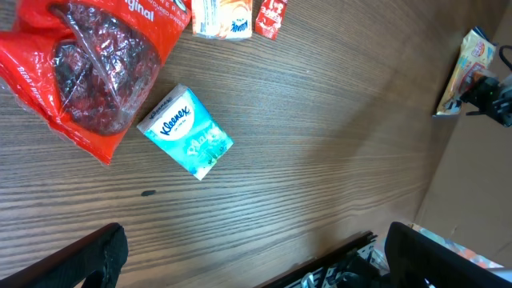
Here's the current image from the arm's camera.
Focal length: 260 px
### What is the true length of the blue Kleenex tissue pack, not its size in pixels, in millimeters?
71mm

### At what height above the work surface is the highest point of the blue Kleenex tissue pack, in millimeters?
32mm

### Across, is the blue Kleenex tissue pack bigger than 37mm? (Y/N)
Y

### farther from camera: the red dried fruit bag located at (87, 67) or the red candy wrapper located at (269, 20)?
the red candy wrapper

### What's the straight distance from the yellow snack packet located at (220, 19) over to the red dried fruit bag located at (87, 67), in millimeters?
99mm

